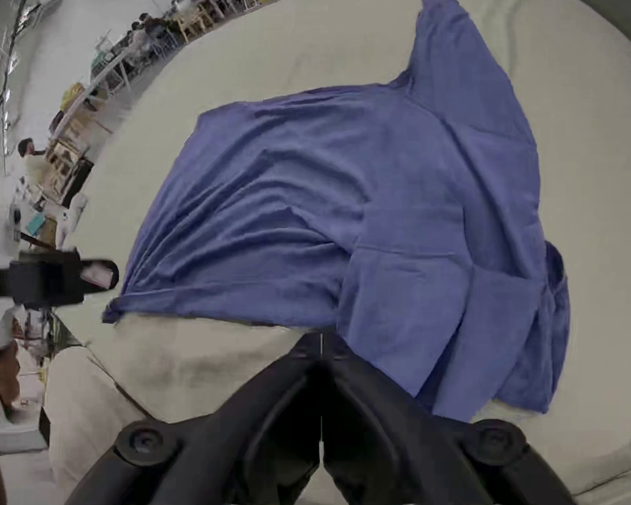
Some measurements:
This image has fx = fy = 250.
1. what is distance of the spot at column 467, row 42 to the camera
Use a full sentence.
From where the picture was taken, the spot at column 467, row 42 is about 270 millimetres away.
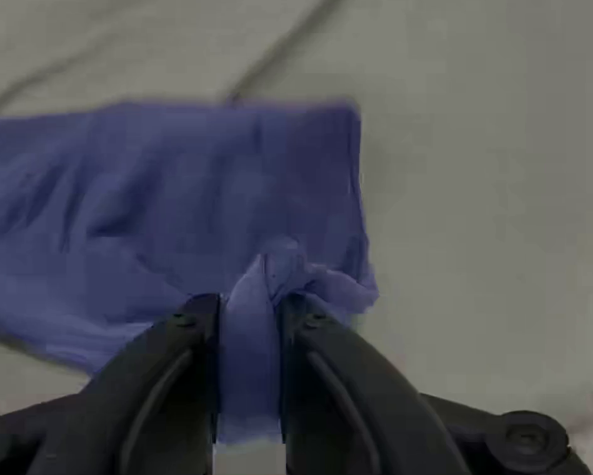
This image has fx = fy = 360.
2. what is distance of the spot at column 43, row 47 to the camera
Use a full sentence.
From where the picture was taken, the spot at column 43, row 47 is about 235 millimetres away.
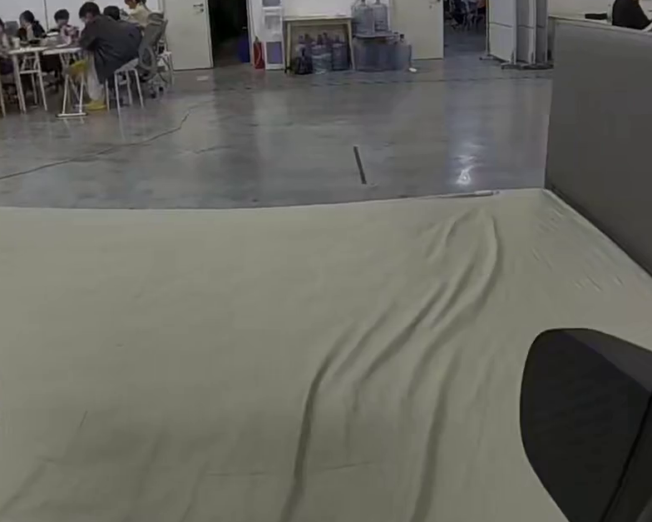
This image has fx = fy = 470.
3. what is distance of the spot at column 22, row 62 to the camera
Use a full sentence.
From where the picture was taken, the spot at column 22, row 62 is about 4445 millimetres away.
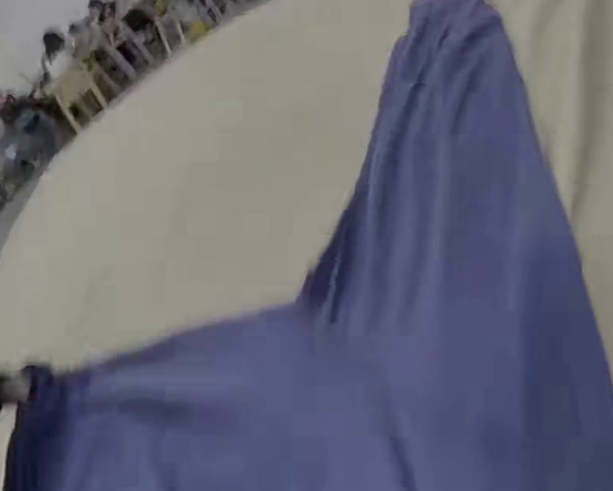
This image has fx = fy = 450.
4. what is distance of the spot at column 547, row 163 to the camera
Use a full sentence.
From where the picture was taken, the spot at column 547, row 163 is about 248 millimetres away.
